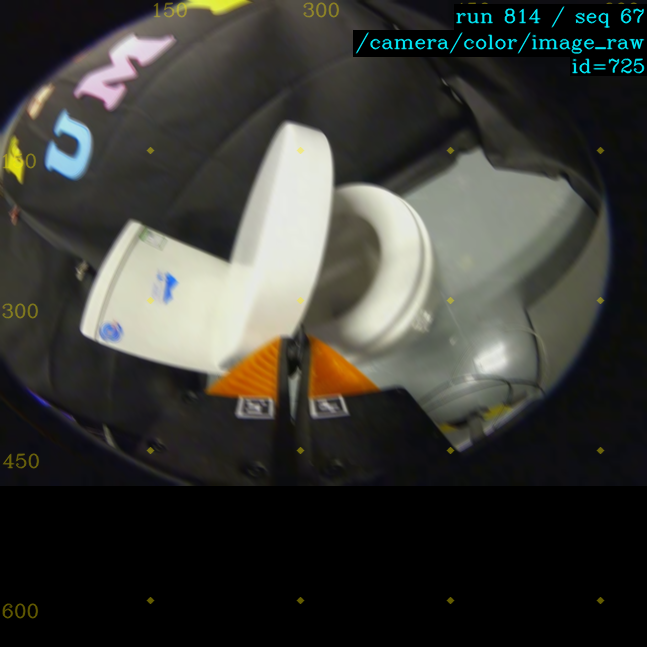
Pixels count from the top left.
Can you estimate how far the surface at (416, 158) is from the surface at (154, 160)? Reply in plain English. The distance is about 105.8 cm.
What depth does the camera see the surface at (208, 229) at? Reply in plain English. That's 85.7 cm.
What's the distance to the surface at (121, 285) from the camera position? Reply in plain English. 29.9 cm.
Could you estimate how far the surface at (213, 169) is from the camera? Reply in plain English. Around 66.7 cm.
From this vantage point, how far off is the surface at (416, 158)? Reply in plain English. Looks like 82.2 cm.
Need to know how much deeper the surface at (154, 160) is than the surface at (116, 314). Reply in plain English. Looks like 30.0 cm.
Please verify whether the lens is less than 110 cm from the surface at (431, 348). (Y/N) Y
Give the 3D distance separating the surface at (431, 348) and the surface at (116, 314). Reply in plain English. 80.2 cm or so.
